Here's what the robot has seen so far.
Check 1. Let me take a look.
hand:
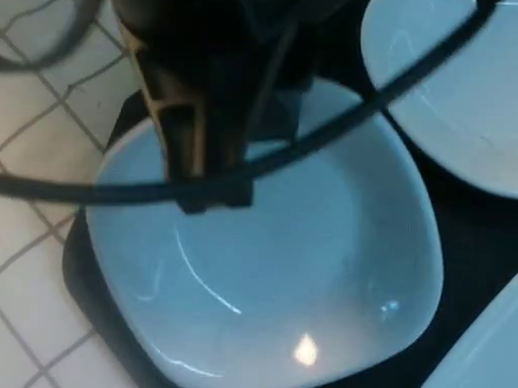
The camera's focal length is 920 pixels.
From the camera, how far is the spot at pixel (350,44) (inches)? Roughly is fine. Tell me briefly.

Around 17 inches.

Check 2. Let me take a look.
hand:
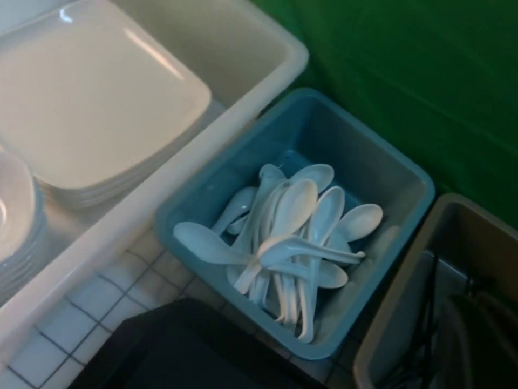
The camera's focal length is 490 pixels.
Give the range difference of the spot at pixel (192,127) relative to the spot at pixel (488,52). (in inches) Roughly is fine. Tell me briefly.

Close to 5 inches.

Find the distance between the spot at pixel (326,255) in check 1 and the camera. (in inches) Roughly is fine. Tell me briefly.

15 inches, roughly.

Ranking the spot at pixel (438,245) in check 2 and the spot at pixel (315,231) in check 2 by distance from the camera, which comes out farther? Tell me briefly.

The spot at pixel (438,245) in check 2, I'd say.

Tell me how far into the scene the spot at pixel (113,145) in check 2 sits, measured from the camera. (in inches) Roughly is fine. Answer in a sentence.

That's 23 inches.

